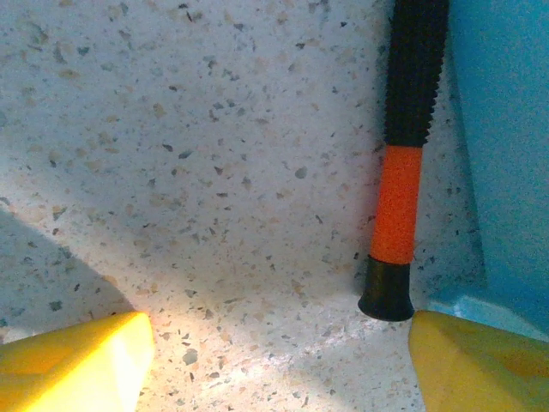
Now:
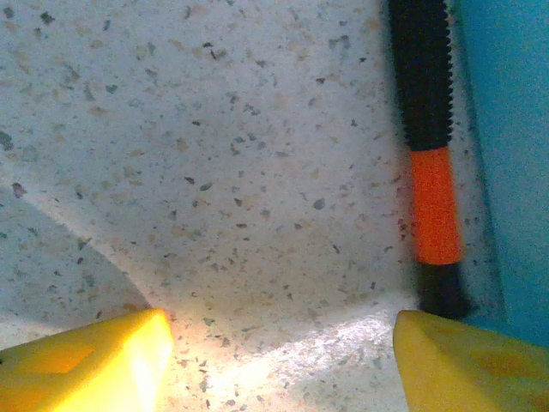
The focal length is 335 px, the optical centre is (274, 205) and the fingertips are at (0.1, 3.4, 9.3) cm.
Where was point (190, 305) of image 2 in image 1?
[171, 276]
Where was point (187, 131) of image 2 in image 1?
[164, 96]
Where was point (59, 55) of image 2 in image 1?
[26, 13]
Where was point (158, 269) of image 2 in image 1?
[137, 240]
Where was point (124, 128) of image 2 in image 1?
[98, 92]
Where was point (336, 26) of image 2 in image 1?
out of view
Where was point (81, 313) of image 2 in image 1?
[59, 286]
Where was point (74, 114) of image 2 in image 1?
[44, 77]
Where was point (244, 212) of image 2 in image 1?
[225, 181]
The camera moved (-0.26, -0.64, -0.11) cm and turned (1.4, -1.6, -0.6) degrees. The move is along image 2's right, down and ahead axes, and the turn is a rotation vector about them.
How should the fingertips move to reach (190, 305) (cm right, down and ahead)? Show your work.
Same point in image 1: (171, 276)
Lens distortion: small
Corrected for the turn = (171, 276) rotated by (-1.4, 1.6, 0.6) degrees = (180, 283)
Disparity in y = 283 - 305 = -22 px
Pixels from centre = 283 - 205 = 78 px
Depth = (focal length * move down - pixels from centre * move ahead) / disparity = (335 * (-0.64) - 78 * (-0.11)) / (-22) = (-214.4 - (-8.58)) / (-22) = -205.82 / (-22) = 9.4 cm
Right of the camera = (x - centre x) * depth / focal length = (190 - 274) * 9.4 / 335 = -2.4 cm
Down from the camera = (y - centre y) * depth / focal length = (305 - 205) * 9.4 / 335 = 2.8 cm
From the fingertips = (right, down, depth) - fingertips = (-2.4, 2.8, 9.4) - (0.1, 3.4, 9.3) = (-2.5, -0.6, 0.1) cm
Between the fingers? maybe
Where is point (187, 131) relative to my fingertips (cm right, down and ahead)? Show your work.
Same point in image 1: (164, 96)
Lens distortion: small
Corrected for the turn = (164, 96) rotated by (-1.4, 1.6, 0.6) degrees = (176, 105)
Disparity in y = 105 - 131 = -26 px
Pixels from centre = 105 - 205 = -100 px
Depth = (focal length * move down - pixels from centre * move ahead) / disparity = (335 * (-0.64) - (-100) * (-0.11)) / (-26) = (-214.4 - 11) / (-26) = -225.4 / (-26) = 8.7 cm
Right of the camera = (x - centre x) * depth / focal length = (187 - 274) * 8.7 / 335 = -2.3 cm
Down from the camera = (y - centre y) * depth / focal length = (131 - 205) * 8.7 / 335 = -1.9 cm
From the fingertips = (right, down, depth) - fingertips = (-2.3, -1.9, 8.7) - (0.1, 3.4, 9.3) = (-2.4, -5.3, -0.6) cm
Between the fingers? no
